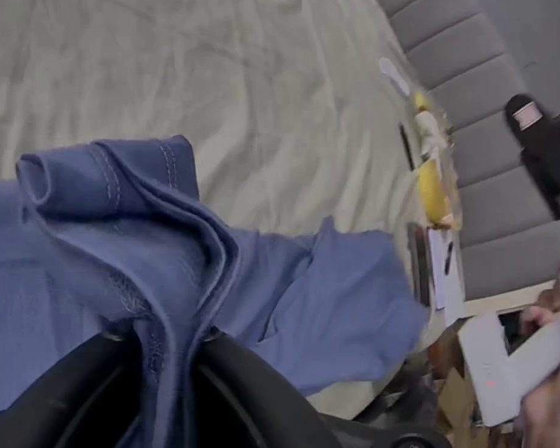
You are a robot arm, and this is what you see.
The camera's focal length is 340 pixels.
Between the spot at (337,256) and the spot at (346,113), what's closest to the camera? The spot at (337,256) and the spot at (346,113) differ in depth, and the closer of them is the spot at (337,256).
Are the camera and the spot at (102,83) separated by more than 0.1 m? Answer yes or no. yes
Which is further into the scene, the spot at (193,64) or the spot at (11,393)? Out of the spot at (193,64) and the spot at (11,393), the one further from the camera is the spot at (193,64).
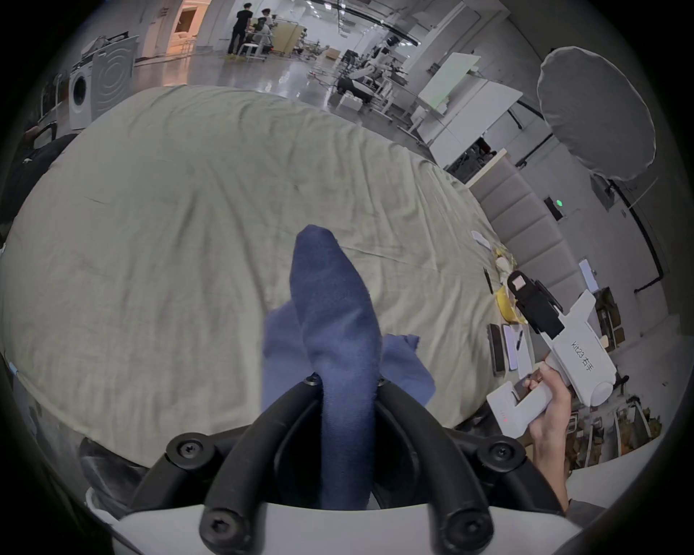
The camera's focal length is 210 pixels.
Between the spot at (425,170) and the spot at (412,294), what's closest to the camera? The spot at (425,170) and the spot at (412,294) differ in depth, and the closer of them is the spot at (412,294).
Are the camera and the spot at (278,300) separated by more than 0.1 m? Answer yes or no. yes
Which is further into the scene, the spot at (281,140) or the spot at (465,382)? Out of the spot at (281,140) and the spot at (465,382), the one further from the camera is the spot at (281,140).
